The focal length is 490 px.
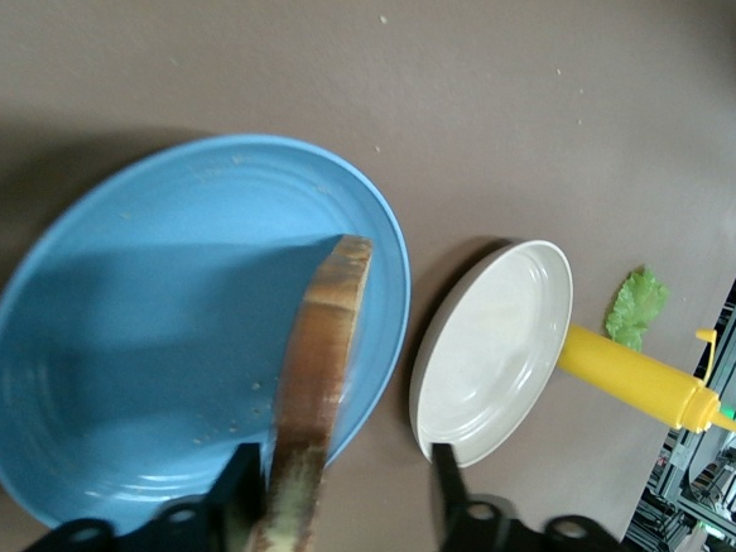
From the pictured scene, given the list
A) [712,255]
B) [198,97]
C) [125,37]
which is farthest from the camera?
[712,255]

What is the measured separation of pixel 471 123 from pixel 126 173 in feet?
0.713

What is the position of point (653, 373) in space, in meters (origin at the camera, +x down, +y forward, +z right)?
(0.088, 0.436, 0.259)

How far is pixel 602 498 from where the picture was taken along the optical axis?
3.031 ft

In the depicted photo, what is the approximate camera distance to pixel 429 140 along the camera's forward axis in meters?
0.298

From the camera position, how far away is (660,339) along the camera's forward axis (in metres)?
0.818

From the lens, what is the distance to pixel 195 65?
19.8 cm

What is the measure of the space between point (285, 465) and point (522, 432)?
0.463 meters

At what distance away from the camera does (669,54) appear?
47.7 centimetres

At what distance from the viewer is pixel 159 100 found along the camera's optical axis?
0.193 metres

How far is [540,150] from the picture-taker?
15.05 inches

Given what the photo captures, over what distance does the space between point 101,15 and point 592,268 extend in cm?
49.2

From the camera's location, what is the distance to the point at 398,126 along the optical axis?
0.278 meters

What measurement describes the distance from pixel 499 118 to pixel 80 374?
289 mm

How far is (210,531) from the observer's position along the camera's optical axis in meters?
0.110

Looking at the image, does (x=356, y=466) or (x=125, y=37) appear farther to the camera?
(x=356, y=466)

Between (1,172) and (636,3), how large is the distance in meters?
0.465

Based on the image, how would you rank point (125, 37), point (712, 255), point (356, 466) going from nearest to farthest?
point (125, 37)
point (356, 466)
point (712, 255)

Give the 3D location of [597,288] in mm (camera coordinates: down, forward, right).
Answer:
(14, 553, 263)

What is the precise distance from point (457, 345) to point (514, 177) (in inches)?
5.37

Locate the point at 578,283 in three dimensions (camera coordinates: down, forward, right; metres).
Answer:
(0.008, 0.514, 0.224)

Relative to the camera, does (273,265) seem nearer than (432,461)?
No
